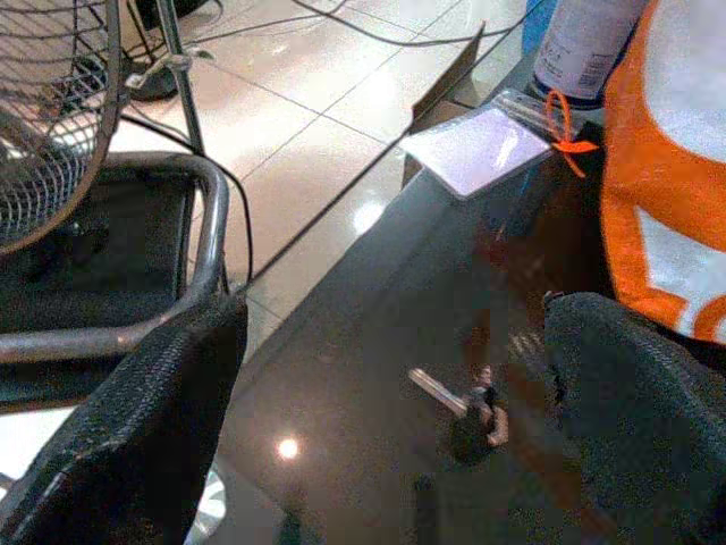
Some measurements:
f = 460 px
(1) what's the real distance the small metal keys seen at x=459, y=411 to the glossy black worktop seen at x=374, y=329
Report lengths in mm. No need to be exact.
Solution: 53 millimetres
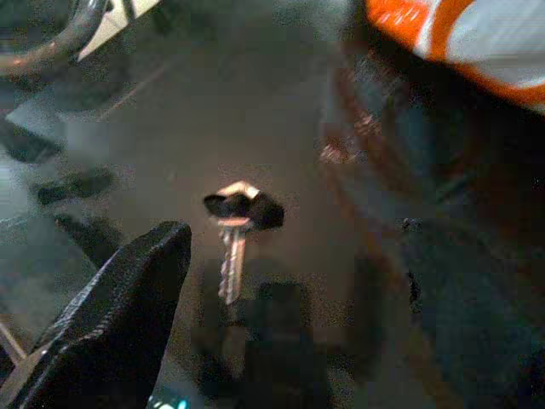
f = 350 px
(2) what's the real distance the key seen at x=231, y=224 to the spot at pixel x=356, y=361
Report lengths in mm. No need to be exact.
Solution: 69 millimetres
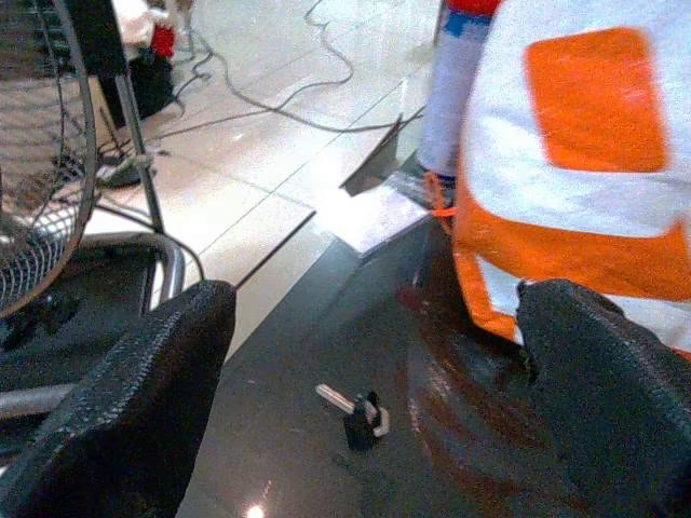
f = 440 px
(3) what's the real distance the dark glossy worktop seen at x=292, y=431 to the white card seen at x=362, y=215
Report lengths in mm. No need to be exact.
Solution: 186 millimetres
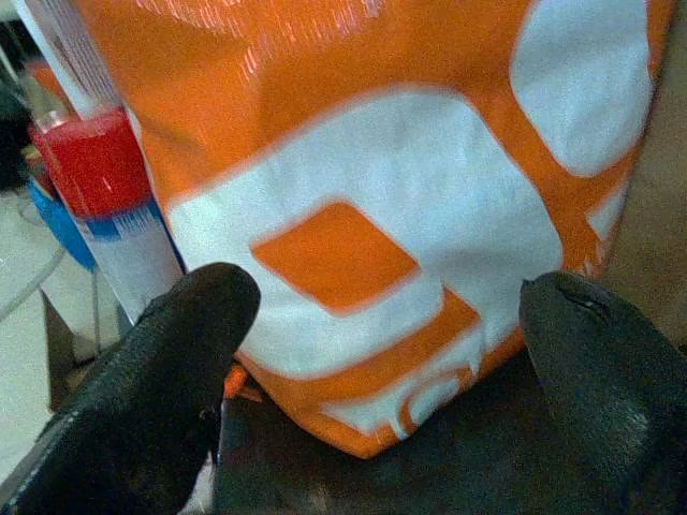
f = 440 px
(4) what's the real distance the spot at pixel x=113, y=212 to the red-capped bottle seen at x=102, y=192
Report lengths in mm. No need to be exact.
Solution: 16 millimetres
